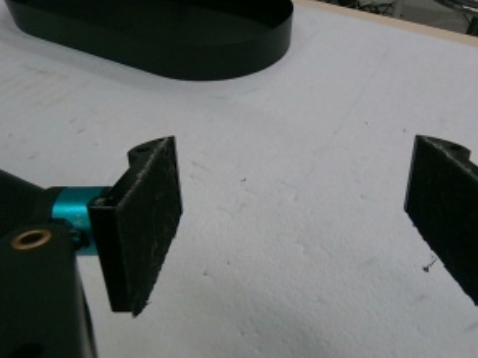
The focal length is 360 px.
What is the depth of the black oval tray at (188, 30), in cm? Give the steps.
Actual size ~ 24.1 cm
Edge pixels: (27, 31), (290, 31)
Size in the image = 290 - 27 = 263 px
Distance from the camera = focal length * actual size / size in the image = 360 * 24.1 / 263 = 33.0 cm
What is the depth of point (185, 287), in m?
0.161
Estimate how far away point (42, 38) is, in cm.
32.7
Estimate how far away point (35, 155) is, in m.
0.218
